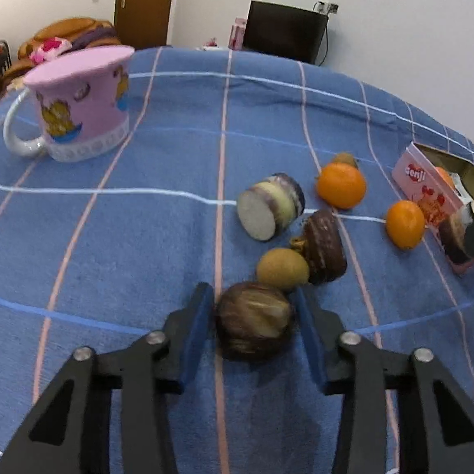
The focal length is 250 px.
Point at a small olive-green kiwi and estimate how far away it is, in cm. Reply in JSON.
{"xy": [283, 274], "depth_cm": 12.0}
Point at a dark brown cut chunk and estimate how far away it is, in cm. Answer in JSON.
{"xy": [323, 247], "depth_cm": 12.3}
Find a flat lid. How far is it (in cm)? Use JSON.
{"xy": [80, 64], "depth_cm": 12.5}
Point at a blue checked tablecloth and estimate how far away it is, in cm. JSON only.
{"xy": [97, 254], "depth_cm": 12.0}
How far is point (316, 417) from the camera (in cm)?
9.1
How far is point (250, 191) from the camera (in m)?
0.14
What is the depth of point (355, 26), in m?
1.04
